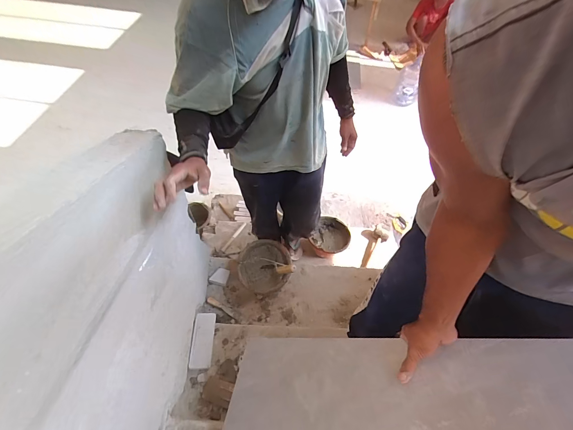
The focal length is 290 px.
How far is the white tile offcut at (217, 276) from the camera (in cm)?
143.5
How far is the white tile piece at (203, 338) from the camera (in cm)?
109.8
